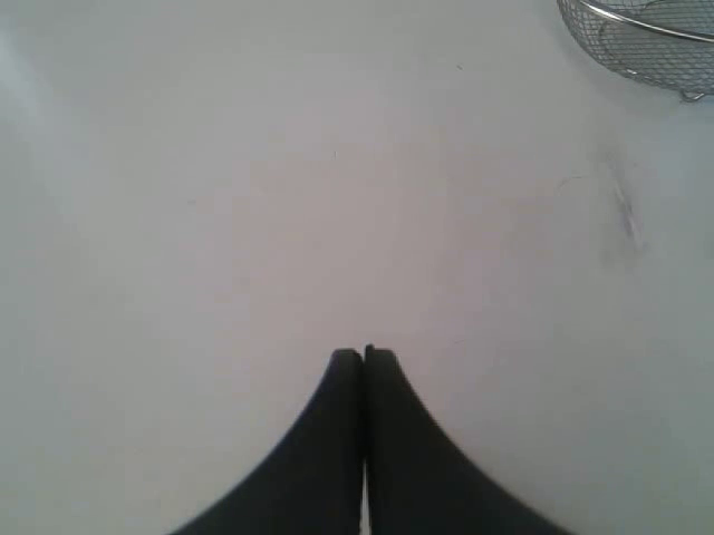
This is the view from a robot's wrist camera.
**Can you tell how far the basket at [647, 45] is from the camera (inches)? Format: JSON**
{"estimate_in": 12.4}

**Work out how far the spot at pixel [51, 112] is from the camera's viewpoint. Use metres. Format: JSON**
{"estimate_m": 0.383}

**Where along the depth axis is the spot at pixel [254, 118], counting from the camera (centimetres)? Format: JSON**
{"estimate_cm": 36.4}

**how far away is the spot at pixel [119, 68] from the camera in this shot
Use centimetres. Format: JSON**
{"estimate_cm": 41.6}

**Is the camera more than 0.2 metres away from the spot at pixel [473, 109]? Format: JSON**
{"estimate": true}

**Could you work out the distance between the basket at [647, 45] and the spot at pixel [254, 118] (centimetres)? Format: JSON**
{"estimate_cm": 23.9}

